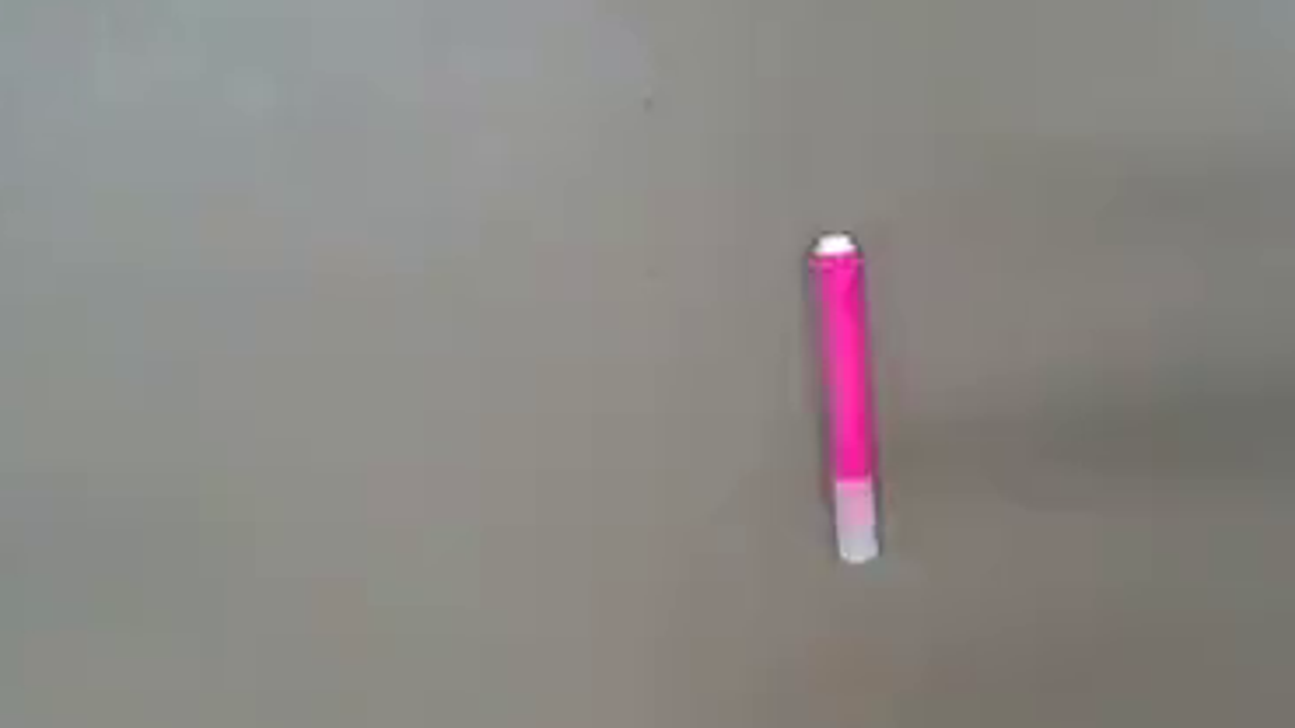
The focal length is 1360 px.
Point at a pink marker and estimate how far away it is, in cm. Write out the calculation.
Pixel: (841, 306)
Edge pixels: (835, 235), (861, 560)
Apparent size = sqrt((861 - 835)**2 + (560 - 235)**2) = 326 px
Real size ~ 13.3 cm
Distance from the camera = focal length * real size / apparent size = 1360 * 13.3 / 326 = 55.5 cm
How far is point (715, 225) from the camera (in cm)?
53.7
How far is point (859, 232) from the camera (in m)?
0.536
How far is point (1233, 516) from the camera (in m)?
0.562
